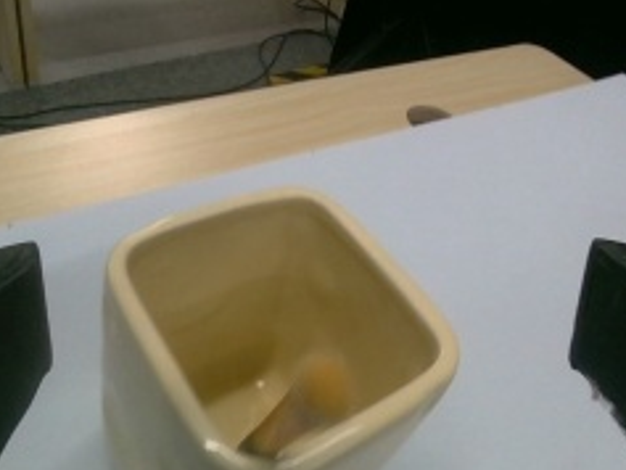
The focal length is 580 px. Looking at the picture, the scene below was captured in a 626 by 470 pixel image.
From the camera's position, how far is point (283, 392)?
251 mm

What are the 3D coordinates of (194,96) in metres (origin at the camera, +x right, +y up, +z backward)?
(-0.339, 0.394, -1.595)

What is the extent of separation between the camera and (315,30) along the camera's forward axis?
205.0 centimetres

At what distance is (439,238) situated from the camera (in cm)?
36.8

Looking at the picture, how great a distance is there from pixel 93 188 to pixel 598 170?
1.251 ft

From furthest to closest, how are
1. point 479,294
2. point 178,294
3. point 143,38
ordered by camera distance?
point 143,38
point 479,294
point 178,294

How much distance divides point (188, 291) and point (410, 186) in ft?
0.779

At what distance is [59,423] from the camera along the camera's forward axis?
0.225m

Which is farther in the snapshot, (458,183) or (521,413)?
(458,183)

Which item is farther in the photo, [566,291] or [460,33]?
[460,33]

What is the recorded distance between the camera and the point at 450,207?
0.391 metres

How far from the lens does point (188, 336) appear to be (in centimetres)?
20.9

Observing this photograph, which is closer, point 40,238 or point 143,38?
point 40,238

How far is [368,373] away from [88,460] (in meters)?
0.116

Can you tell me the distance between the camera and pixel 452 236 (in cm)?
37.2

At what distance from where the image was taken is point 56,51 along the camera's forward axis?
1.478m

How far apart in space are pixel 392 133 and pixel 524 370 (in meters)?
0.199

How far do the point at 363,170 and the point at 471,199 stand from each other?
3.01 inches

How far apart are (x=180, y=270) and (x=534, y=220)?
296 millimetres

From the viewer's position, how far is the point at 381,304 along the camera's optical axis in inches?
7.25

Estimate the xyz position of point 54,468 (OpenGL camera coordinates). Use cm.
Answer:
(-10.0, -9.1, -21.3)

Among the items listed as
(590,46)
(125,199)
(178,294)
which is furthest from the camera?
(590,46)

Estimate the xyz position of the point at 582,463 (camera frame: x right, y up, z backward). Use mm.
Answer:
(125, -107, -283)
